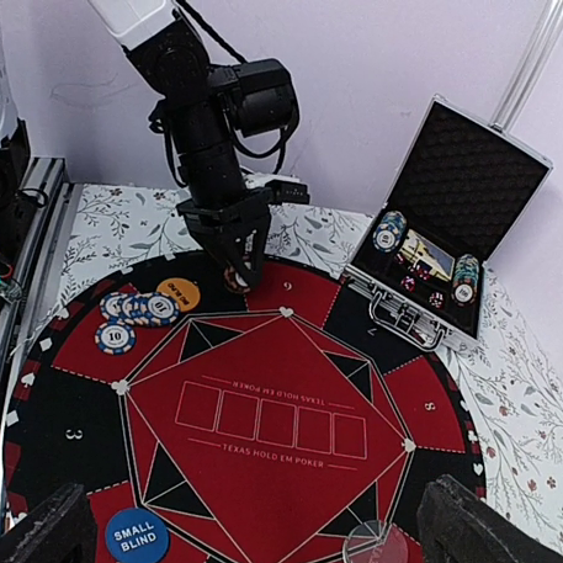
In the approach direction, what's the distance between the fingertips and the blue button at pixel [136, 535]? 0.108 m
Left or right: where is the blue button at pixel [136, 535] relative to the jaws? left
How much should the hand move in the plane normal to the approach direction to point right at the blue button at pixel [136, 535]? 0.089 m to the left, then 0.195 m down
